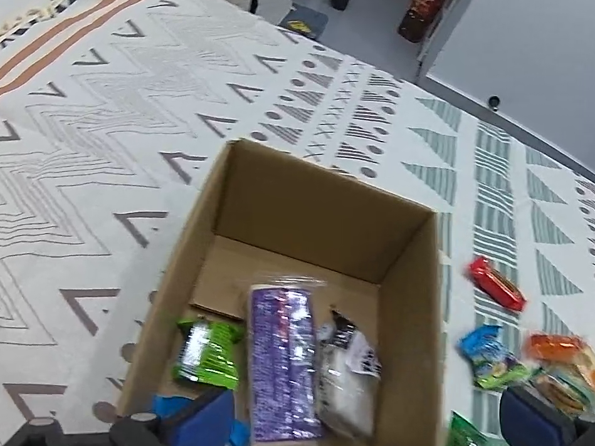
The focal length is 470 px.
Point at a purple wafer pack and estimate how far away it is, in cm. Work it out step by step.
Location: (282, 364)
Opposite edges: (249, 369), (314, 363)
Span in the image = √((314 − 249)² + (369 − 363)²) = 65 px
Real span ≈ 4.0 cm
Depth = focal length × real span / span in the image = 470 × 4.0 / 65 = 28.9 cm
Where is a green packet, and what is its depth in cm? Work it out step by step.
Location: (206, 354)
Opposite edges: (182, 347), (236, 356)
Span in the image = √((236 − 182)² + (356 − 347)²) = 55 px
Real span ≈ 3.3 cm
Depth = focal length × real span / span in the image = 470 × 3.3 / 55 = 28.2 cm
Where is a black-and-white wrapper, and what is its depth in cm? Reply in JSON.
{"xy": [350, 380], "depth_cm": 27.3}
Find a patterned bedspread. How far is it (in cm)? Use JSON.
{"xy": [29, 188], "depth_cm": 30.6}
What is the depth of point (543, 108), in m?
1.499
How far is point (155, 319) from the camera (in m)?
0.205
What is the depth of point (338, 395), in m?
0.262
